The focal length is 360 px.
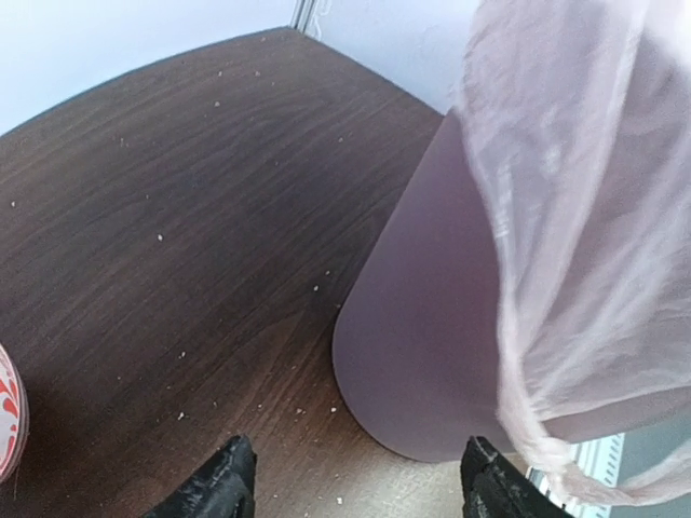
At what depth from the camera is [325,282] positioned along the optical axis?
0.332 metres

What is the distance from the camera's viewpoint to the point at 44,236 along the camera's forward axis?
0.823 ft

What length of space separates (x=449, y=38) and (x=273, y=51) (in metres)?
0.318

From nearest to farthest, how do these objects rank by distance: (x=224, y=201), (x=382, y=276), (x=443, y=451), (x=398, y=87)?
(x=382, y=276) < (x=443, y=451) < (x=224, y=201) < (x=398, y=87)

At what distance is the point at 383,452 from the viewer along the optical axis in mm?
264

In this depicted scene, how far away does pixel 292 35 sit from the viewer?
610 mm

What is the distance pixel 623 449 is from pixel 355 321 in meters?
0.402

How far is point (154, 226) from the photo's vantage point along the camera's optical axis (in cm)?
30.1

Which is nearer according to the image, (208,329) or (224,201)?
(208,329)

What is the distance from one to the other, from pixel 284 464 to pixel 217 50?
0.599 metres

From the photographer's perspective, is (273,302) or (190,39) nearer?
(273,302)

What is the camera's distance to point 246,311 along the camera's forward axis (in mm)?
290

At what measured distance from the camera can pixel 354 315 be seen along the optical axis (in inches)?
9.68

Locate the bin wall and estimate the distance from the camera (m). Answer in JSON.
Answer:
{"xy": [432, 325], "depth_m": 0.167}

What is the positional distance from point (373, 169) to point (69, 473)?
44.2 centimetres

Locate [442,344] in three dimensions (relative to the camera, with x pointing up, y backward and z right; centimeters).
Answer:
(-3.5, -16.6, 4.1)

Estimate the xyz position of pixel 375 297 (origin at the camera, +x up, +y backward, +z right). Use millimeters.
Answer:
(-16, -212, 12)

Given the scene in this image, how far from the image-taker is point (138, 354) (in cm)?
23.9
